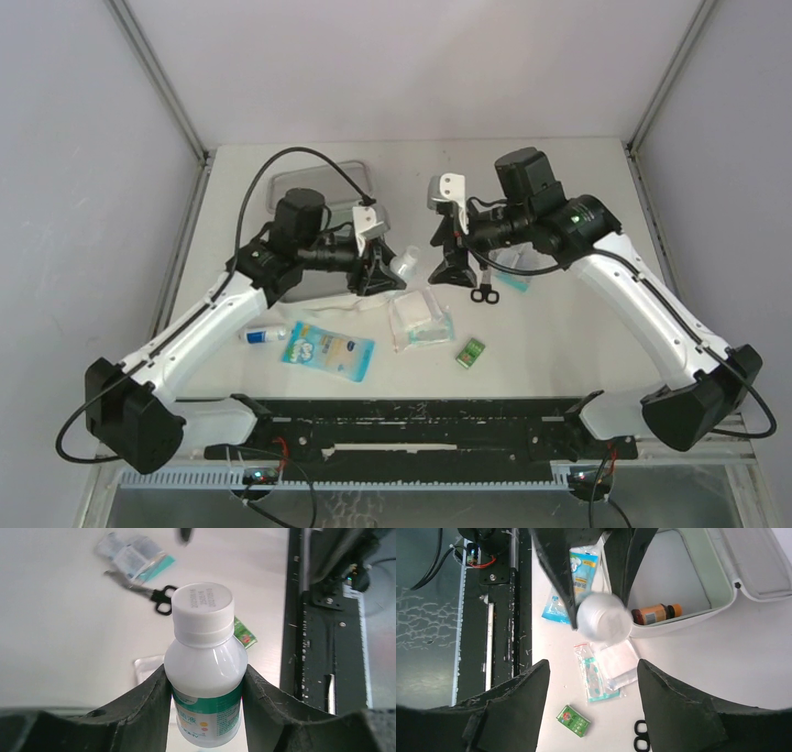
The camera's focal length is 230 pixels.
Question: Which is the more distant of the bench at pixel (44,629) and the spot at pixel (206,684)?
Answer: The bench at pixel (44,629).

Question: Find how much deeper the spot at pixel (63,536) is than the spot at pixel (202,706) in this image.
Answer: Around 343 mm.

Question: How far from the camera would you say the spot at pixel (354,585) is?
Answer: Around 470 mm.

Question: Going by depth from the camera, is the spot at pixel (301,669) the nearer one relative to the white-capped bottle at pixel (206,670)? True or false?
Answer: False.

